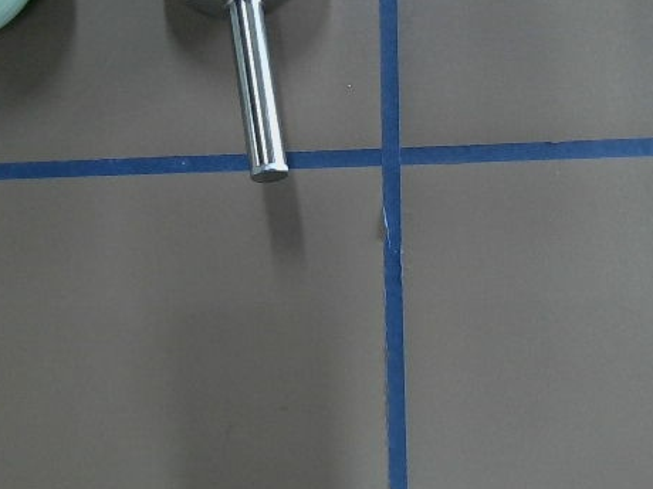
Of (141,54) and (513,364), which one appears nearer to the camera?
(513,364)

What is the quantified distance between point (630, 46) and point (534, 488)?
24.4 cm

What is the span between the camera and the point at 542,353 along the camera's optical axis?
0.35m

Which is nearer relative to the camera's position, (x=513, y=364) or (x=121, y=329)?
(x=513, y=364)

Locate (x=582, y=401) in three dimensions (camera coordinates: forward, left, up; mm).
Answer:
(344, -136, -83)

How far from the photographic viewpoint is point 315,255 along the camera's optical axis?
365 mm

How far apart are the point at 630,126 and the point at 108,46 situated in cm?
29.9

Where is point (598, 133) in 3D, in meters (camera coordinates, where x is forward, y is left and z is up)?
(0.352, -0.148, 0.060)

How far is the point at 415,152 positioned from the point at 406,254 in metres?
0.06

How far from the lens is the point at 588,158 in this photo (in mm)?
352

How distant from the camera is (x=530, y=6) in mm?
360

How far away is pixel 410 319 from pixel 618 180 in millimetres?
135

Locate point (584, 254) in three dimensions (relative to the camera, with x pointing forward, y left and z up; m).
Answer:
(0.349, -0.138, -0.005)

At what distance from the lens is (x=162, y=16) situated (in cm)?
38.4

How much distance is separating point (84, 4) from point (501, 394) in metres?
0.33

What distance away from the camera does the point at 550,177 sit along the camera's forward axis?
353mm

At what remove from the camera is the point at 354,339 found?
1.181 ft

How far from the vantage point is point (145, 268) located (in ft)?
1.23

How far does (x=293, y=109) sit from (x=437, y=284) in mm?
127

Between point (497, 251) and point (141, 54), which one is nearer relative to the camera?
point (497, 251)

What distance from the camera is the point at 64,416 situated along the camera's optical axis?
1.233 ft
